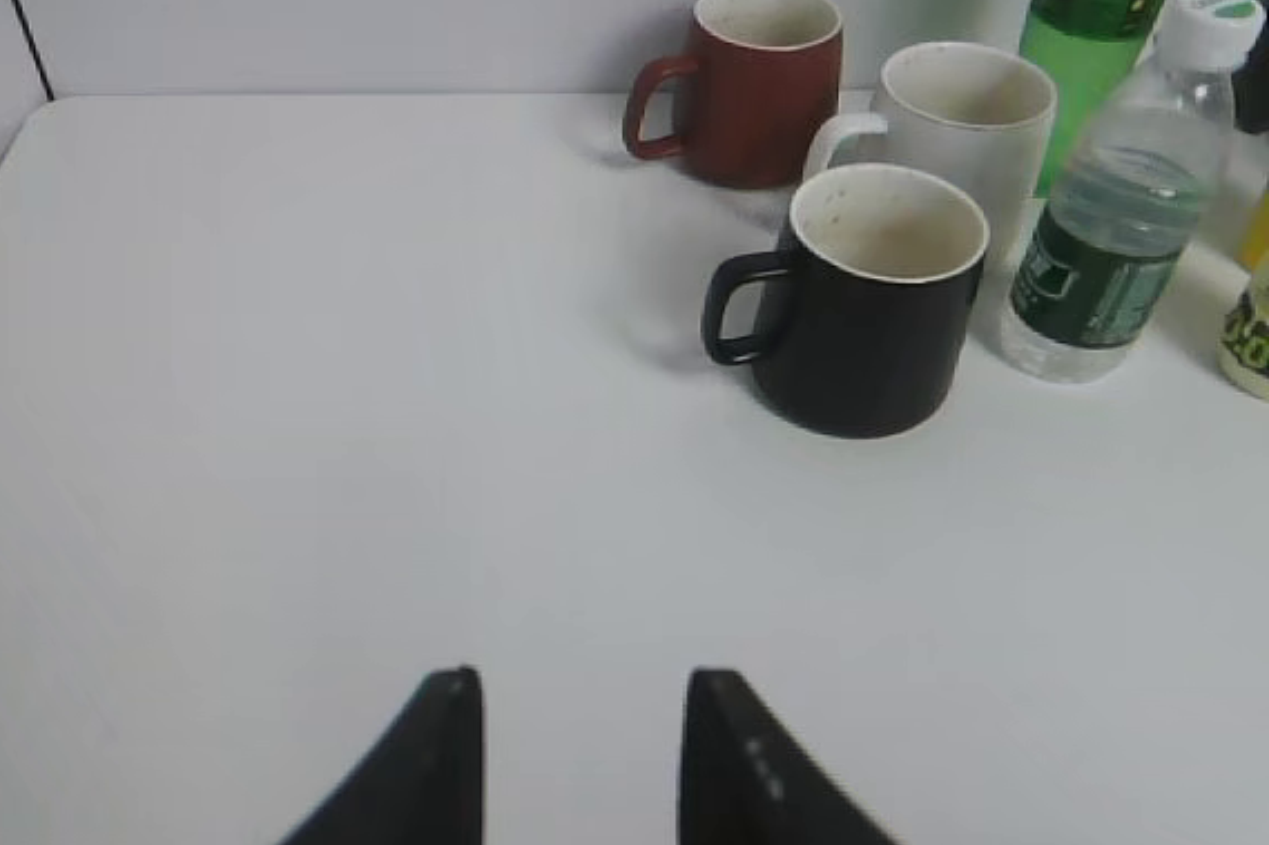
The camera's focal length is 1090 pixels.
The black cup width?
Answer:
4.0 in
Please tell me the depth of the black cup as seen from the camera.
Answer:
17.0 in
